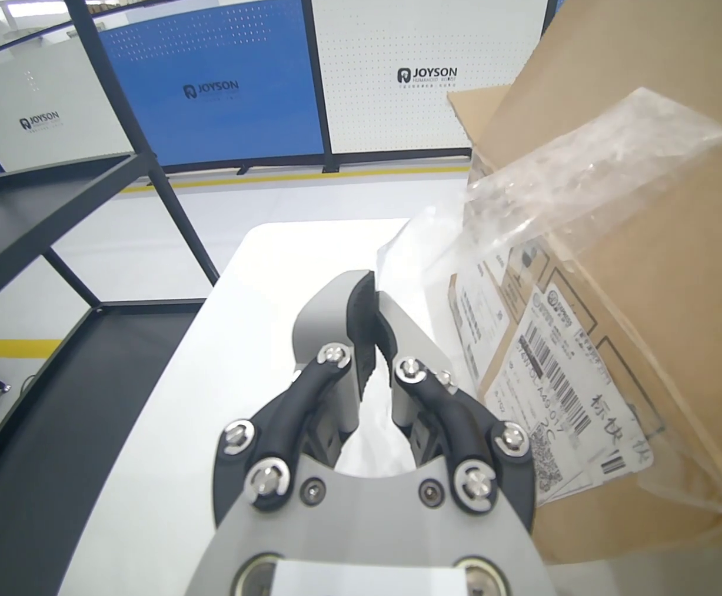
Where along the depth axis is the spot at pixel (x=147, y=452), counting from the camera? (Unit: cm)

22.5 centimeters from the camera.

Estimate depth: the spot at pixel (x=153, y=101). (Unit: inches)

About 81.3 inches from the camera.

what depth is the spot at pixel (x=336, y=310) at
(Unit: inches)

It's roughly 4.1 inches from the lens.

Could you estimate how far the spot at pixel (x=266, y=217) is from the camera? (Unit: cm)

Looks like 192.8 centimeters.

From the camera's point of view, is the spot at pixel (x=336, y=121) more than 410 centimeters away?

No.

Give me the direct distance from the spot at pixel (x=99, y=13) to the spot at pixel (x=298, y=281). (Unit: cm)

approx 292.4 centimeters

